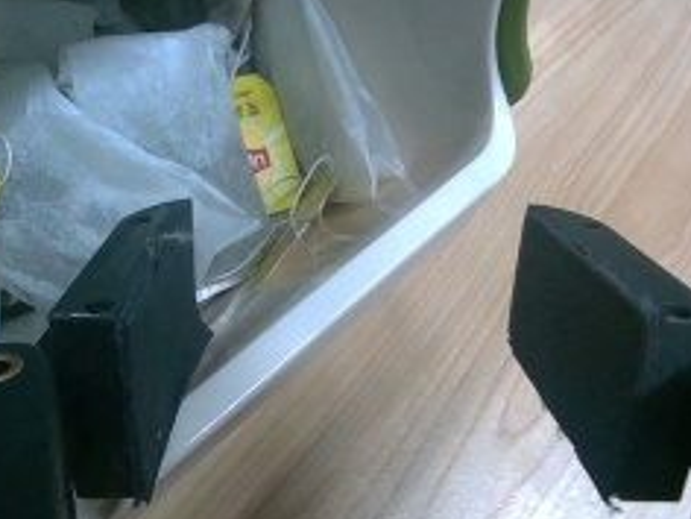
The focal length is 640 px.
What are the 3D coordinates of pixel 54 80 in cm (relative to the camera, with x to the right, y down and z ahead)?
(-4.7, -2.9, 9.8)

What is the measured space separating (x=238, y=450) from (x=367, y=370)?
0.037m

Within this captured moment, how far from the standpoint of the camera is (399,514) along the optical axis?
14.7 cm

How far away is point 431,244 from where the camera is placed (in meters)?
0.114

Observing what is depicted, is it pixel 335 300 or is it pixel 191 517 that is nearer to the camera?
pixel 335 300

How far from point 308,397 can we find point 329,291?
2.55 inches

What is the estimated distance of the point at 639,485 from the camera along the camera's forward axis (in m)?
0.080

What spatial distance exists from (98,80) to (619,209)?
165 millimetres

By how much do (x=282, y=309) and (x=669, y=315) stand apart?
0.171 ft

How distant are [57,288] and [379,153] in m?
0.071

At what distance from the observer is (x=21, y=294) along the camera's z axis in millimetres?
101

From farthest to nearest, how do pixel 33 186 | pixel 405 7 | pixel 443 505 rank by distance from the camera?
pixel 443 505 → pixel 405 7 → pixel 33 186

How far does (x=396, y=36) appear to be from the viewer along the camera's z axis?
0.129 metres

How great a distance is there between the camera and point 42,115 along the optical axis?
0.096m

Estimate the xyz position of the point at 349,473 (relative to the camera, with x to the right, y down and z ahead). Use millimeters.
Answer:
(1, 49, 149)

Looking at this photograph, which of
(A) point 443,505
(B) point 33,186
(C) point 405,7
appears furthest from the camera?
(A) point 443,505

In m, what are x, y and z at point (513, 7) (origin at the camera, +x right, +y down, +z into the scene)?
(0.030, -0.045, 0.114)

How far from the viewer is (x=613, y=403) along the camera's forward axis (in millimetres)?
80

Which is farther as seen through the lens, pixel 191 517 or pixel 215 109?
pixel 191 517

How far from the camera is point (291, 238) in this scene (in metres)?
0.144

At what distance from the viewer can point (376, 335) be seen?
168 millimetres

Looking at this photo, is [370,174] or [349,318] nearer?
[349,318]

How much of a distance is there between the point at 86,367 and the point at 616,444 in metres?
0.062
